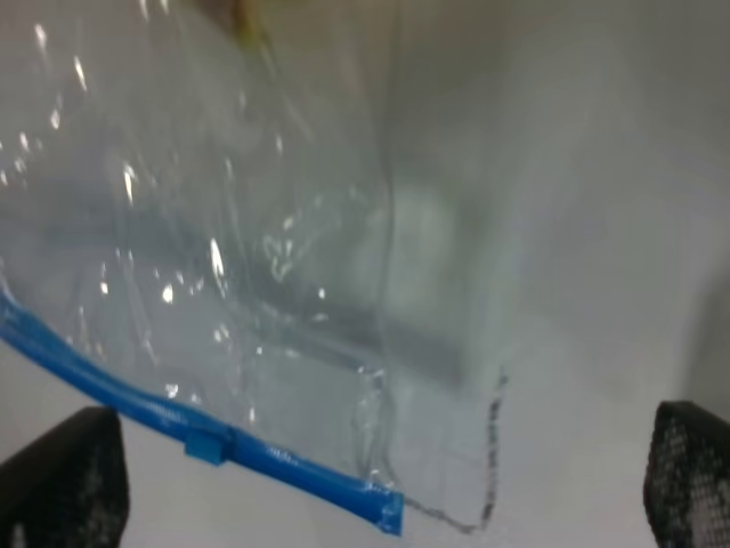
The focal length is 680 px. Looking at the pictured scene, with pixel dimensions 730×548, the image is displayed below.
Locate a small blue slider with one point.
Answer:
(207, 449)

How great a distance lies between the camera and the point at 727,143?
11.7 centimetres
